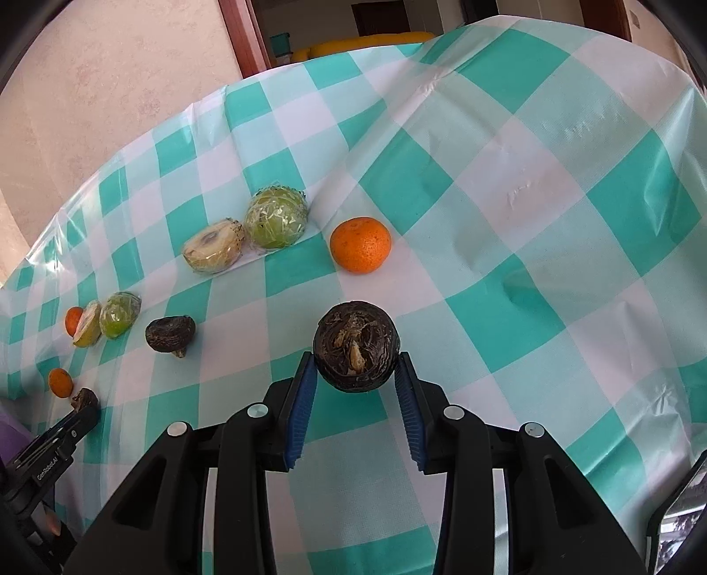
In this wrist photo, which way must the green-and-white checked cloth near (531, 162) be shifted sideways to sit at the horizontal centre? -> Left.
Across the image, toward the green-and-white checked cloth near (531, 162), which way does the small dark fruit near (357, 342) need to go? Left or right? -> Right.
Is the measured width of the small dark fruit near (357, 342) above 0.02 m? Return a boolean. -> True
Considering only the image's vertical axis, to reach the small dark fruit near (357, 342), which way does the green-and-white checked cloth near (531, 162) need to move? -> Down.
